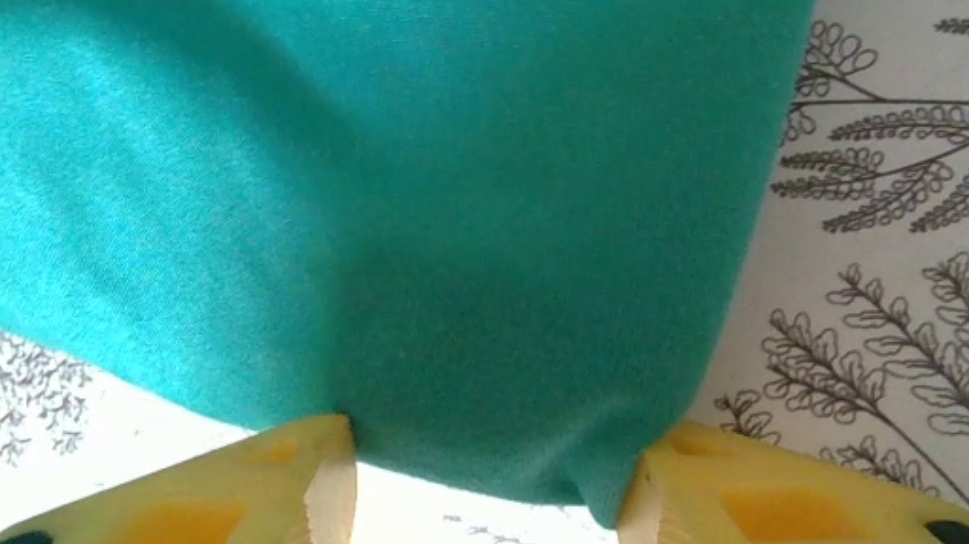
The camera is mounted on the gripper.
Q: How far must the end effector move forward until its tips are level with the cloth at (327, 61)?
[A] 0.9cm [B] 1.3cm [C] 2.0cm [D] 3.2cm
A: D
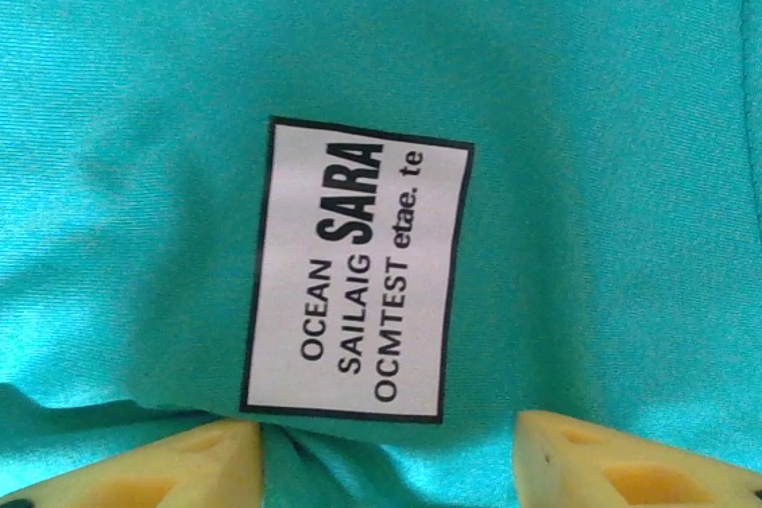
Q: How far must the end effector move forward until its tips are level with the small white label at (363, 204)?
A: 1.5cm
